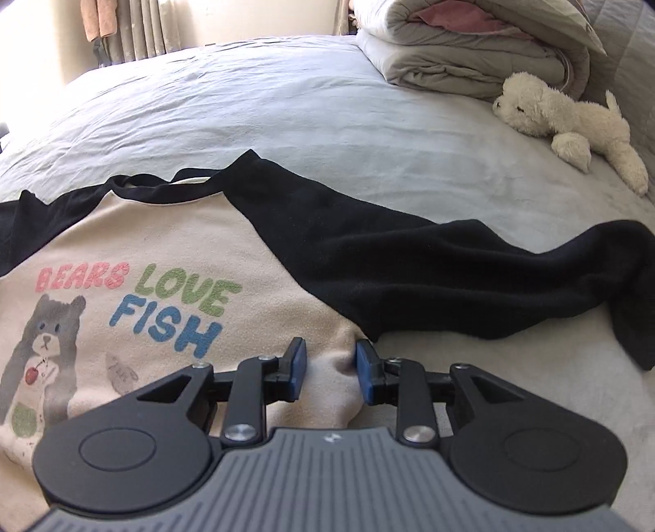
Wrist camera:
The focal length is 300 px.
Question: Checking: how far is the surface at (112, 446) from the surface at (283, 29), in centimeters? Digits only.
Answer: 255.9

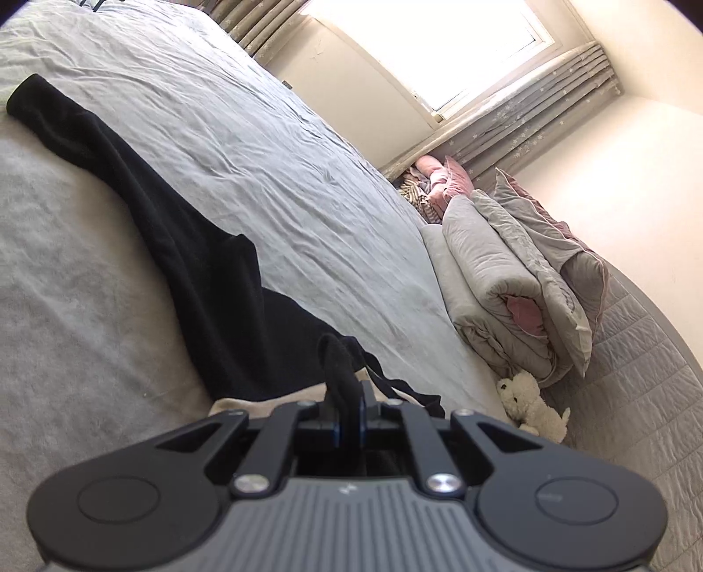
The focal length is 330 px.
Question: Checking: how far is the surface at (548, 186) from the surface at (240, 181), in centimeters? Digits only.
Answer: 228.5

